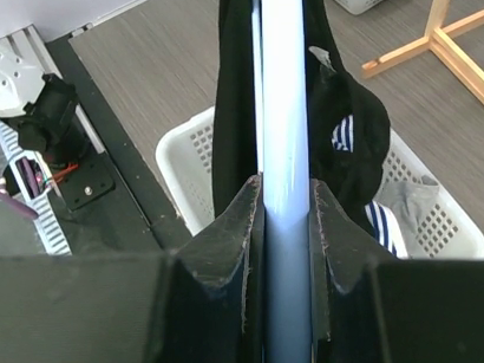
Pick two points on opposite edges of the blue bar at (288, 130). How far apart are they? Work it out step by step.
True span ~ 1.1 cm
Opposite edges: (263, 131), (305, 130)
Apparent span = sqrt((305 - 263)**2 + (131 - 130)**2) = 42 px
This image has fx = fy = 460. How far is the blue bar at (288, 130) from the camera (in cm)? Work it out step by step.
Depth = focal length * true span / apparent span = 460 * 1.1 / 42 = 12.0 cm
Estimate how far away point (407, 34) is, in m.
0.804
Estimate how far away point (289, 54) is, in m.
0.123
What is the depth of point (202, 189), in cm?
62.9
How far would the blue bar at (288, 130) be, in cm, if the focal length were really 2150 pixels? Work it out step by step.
Depth = focal length * true span / apparent span = 2150 * 1.1 / 42 = 56.3 cm
